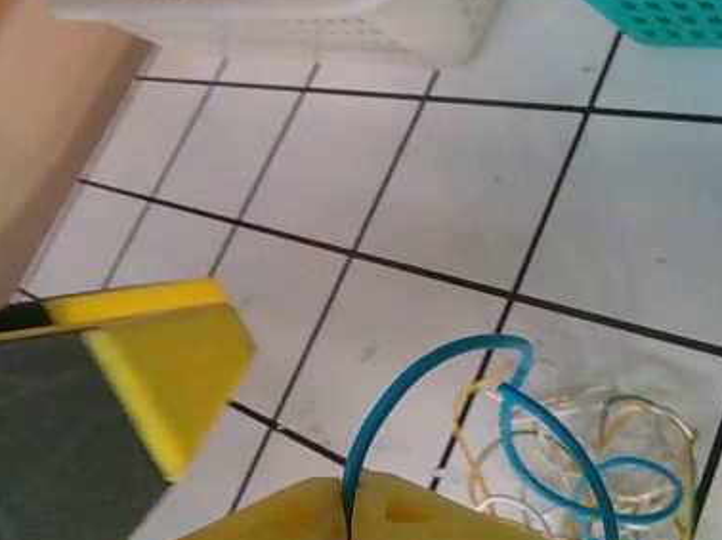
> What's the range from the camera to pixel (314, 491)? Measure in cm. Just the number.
8.6
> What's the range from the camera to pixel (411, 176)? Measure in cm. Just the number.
41.2
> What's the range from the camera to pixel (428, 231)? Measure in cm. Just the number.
39.0
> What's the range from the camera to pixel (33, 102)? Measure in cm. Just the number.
64.1
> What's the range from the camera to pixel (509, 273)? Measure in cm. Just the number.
35.4
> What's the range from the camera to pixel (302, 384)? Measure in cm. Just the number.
39.4
